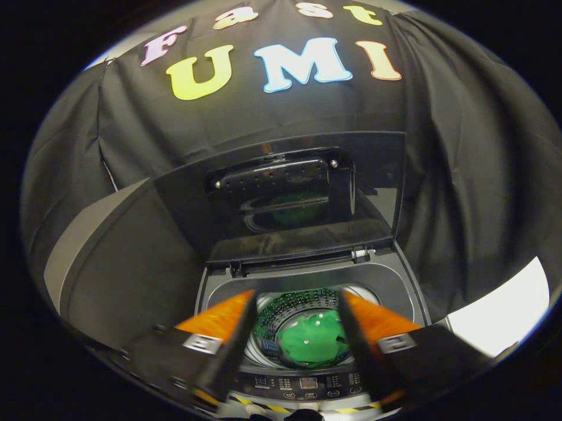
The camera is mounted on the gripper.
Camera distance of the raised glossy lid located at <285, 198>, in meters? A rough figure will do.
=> Roughly 0.27 m
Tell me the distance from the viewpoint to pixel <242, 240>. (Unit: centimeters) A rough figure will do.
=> Roughly 32 cm
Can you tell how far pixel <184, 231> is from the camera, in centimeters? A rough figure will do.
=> Roughly 32 cm
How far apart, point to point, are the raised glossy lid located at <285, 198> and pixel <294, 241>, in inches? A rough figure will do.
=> Roughly 4 in
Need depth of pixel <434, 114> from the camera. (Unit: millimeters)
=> Roughly 507 mm
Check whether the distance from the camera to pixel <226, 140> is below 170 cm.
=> Yes
